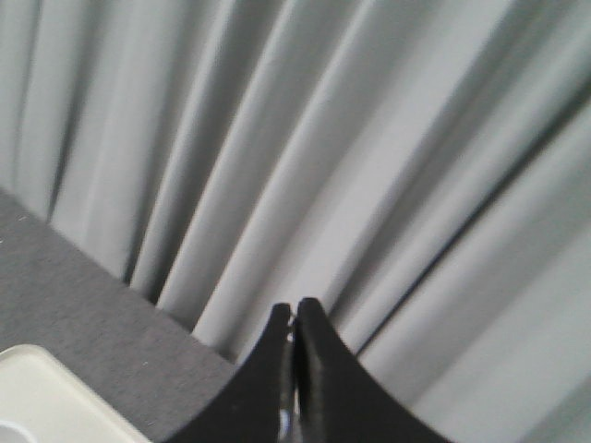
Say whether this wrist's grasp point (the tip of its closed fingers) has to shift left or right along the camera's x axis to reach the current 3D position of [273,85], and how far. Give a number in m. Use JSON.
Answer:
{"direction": "left", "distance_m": 0.029}

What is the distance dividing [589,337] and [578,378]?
0.174 feet

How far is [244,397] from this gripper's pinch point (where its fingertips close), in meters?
0.05

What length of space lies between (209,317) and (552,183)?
0.54 meters

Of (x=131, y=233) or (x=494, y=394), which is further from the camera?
(x=131, y=233)

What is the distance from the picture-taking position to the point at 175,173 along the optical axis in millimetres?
706

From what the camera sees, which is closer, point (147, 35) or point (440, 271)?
point (440, 271)

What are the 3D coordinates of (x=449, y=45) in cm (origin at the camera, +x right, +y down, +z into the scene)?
(17.6, -18.6, 51.5)

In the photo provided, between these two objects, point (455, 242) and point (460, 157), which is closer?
point (460, 157)

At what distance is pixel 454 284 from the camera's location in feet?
1.92

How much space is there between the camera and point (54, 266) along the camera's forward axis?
2.556ft

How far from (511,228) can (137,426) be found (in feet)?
1.75

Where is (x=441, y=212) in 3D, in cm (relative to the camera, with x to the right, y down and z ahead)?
(18.4, 0.2, 56.2)

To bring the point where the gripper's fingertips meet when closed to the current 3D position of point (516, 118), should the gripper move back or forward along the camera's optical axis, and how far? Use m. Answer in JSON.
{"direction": "forward", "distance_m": 0.386}

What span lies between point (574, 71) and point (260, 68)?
0.36m

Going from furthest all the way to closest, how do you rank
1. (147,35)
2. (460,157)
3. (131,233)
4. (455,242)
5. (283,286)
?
(131,233), (283,286), (147,35), (455,242), (460,157)

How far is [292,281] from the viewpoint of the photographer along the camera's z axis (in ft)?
2.27

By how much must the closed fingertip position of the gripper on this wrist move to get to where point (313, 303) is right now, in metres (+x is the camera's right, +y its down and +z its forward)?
(0.002, -0.009, -0.006)

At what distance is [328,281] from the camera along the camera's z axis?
2.108ft

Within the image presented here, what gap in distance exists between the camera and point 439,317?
24.13 inches

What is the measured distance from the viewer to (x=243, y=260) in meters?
0.70

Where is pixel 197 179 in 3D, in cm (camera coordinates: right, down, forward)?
(-15.6, -5.1, 74.0)

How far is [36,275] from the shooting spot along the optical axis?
0.75 metres

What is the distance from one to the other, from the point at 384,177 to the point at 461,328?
0.24 metres

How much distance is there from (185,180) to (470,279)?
17.53 inches

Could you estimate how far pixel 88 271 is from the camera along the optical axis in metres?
0.80

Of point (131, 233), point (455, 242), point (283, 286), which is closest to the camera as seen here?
point (455, 242)
